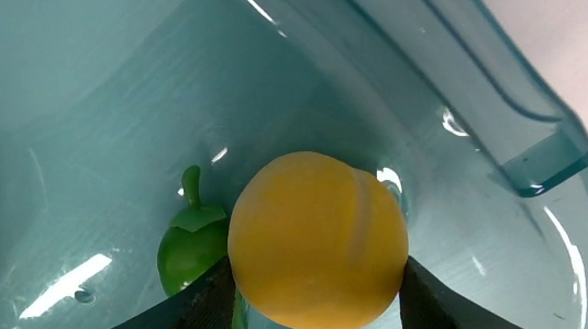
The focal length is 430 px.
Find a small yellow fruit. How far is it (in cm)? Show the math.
Location: (317, 240)
Edge pixels: (231, 215), (403, 273)
Apparent size = sqrt((403 - 231)^2 + (273 - 215)^2) = 182 px
True size ≈ 5.7 cm
Distance from the camera = focal length * true size / apparent size = 430 * 5.7 / 182 = 13.5 cm
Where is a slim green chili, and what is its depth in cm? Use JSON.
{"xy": [193, 250], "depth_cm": 15.3}
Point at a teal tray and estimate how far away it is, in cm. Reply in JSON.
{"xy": [541, 155], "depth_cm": 17.2}
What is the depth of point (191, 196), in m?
0.170
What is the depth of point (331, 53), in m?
0.147
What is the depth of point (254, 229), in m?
0.128
